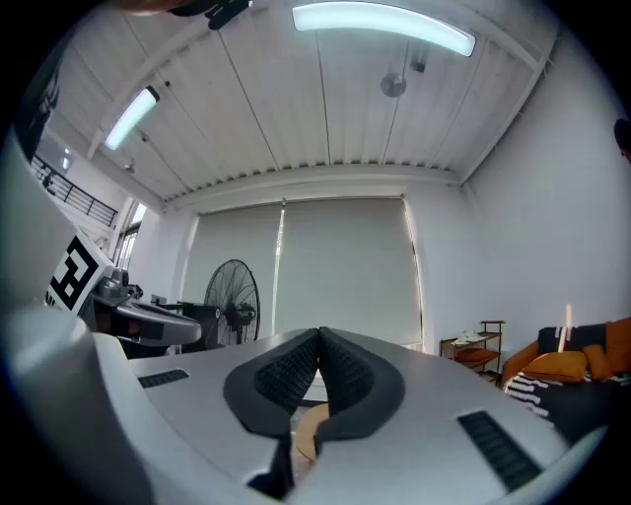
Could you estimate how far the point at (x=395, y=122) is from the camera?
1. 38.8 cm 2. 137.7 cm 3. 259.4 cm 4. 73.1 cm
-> 2. 137.7 cm
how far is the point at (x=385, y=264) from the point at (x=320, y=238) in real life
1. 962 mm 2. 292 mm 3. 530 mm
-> 1. 962 mm
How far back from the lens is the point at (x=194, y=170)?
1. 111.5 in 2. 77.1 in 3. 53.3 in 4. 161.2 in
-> 2. 77.1 in
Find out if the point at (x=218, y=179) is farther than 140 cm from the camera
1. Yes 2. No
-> 1. Yes
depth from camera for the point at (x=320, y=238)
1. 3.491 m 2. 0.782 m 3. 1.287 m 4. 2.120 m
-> 4. 2.120 m
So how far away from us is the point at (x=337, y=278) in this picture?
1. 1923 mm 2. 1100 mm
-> 1. 1923 mm
